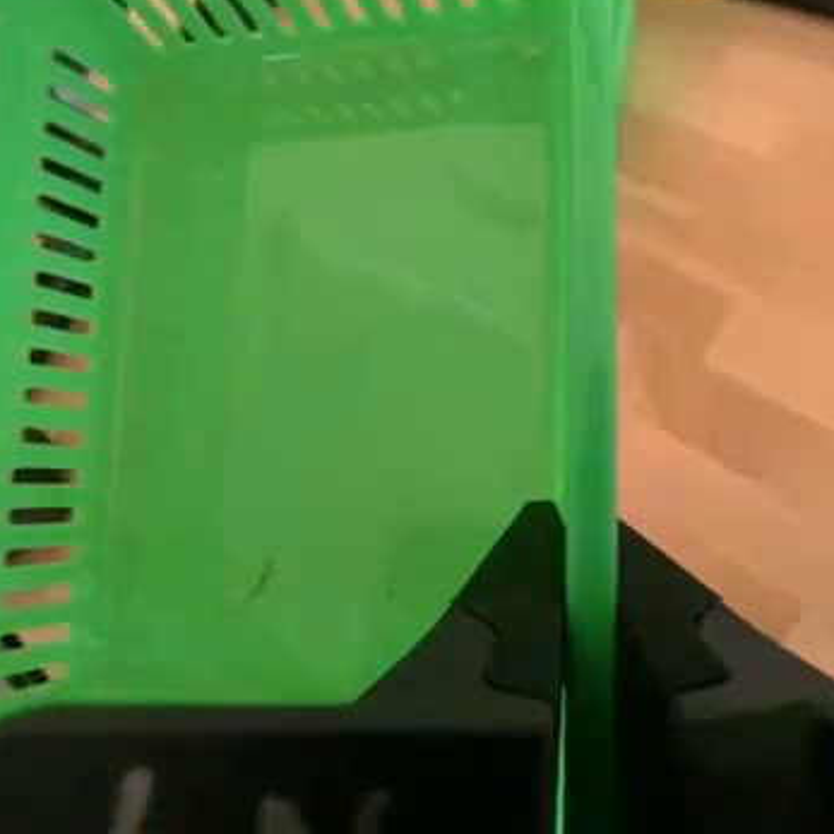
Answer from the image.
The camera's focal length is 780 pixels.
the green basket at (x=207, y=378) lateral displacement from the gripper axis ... left by 0.080 metres
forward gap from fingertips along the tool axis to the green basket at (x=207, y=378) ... 0.086 metres
